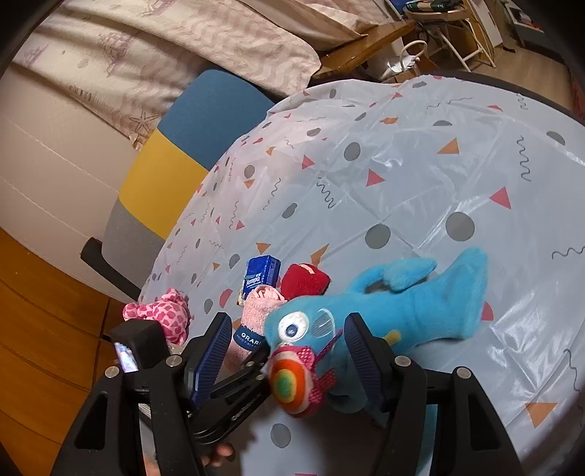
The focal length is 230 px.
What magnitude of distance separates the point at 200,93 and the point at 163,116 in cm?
27.4

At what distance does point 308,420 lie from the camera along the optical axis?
18.1 cm

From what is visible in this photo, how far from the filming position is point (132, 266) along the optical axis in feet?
3.115

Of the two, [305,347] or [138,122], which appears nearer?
[305,347]

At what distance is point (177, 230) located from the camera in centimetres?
72.9

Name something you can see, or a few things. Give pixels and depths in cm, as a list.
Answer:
- blue plush fish (384, 304): 15.6 cm
- table (420, 165): 21.9 cm

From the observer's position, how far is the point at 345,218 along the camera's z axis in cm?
27.3

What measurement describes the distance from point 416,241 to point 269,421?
25.2 centimetres

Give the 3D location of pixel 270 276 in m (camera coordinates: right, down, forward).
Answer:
(-0.023, 0.028, 0.298)

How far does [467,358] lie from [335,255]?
0.182 meters

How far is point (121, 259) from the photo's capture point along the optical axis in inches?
36.46

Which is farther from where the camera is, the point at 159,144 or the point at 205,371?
the point at 159,144

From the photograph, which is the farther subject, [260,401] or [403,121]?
[403,121]

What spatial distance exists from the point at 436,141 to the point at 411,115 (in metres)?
0.082

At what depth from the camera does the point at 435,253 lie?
0.175 meters

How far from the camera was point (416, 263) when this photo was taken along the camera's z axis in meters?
0.165

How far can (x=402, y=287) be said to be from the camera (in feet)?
0.526

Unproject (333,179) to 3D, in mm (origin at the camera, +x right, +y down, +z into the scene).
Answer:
(67, -111, 310)
